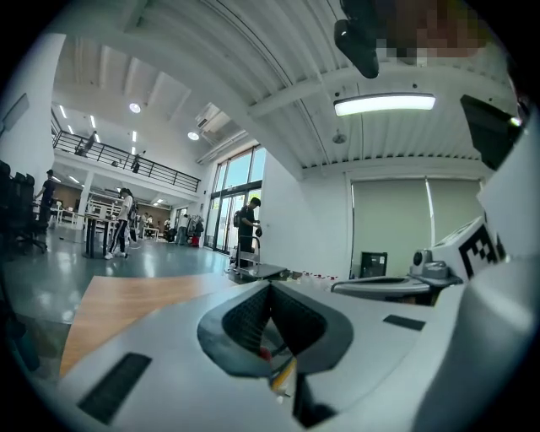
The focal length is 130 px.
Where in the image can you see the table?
[126,299]

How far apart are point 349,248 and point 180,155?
7.679m

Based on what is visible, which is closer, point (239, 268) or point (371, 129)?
point (371, 129)

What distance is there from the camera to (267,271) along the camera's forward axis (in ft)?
8.198

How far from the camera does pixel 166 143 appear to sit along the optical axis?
4.551 metres

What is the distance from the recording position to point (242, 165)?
505.3 cm

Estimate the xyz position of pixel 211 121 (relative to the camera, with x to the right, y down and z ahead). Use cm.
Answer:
(-230.4, -386.3, 414.0)

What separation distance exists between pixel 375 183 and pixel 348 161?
29.76 inches

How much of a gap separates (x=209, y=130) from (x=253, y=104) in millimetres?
4651

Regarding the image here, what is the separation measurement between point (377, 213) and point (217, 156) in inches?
264.74

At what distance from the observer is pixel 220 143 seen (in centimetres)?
511.5

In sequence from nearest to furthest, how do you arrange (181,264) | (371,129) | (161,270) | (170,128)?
(371,129), (161,270), (181,264), (170,128)

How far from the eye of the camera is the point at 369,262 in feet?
5.122

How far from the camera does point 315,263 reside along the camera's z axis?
2540 millimetres

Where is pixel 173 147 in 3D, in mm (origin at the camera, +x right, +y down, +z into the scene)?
(-4627, -3392, 4858)

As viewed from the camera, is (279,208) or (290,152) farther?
(279,208)

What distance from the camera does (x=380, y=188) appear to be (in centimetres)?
217.6

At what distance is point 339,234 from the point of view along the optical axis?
7.791 ft
